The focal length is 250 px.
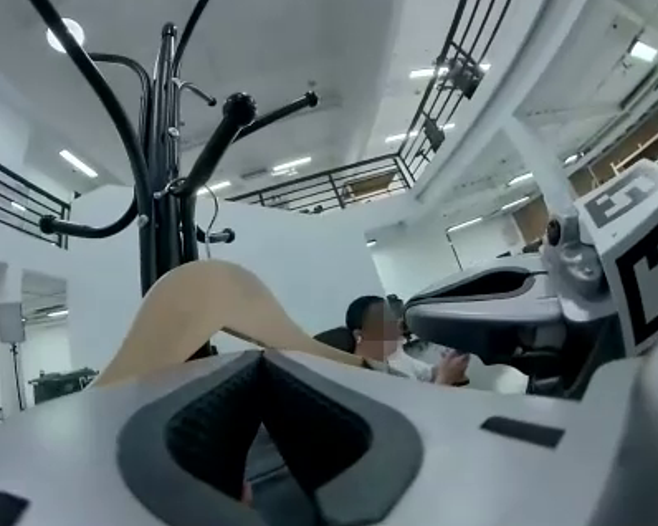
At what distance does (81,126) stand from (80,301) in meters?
3.27

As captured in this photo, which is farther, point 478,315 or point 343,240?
point 343,240

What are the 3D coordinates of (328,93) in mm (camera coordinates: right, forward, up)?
(153, 4546, 3503)

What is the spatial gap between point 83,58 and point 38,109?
16.888 feet

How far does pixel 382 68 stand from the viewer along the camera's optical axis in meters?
4.18

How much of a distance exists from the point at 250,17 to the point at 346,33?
1.70m

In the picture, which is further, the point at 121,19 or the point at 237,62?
the point at 237,62

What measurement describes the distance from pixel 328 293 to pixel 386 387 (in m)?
2.72

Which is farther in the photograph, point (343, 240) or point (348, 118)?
point (348, 118)

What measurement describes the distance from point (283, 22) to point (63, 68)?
3645 mm

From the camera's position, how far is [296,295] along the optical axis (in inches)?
106.63

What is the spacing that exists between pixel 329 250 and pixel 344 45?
12.389ft

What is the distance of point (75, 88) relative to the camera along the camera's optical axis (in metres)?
1.95

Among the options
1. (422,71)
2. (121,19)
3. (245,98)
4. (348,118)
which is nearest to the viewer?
(245,98)

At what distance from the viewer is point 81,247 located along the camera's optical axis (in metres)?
2.22

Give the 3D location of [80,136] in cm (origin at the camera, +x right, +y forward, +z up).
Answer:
(-436.4, 262.0, 224.2)

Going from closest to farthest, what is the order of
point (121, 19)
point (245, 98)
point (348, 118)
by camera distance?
point (245, 98), point (121, 19), point (348, 118)

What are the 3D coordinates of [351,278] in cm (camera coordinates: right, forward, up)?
(25.4, 288.6, -17.8)

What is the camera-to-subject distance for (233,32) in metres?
2.79

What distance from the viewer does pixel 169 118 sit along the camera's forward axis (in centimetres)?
20.0

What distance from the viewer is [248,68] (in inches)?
138.77

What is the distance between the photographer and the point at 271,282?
8.851ft

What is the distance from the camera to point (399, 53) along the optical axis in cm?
372.3
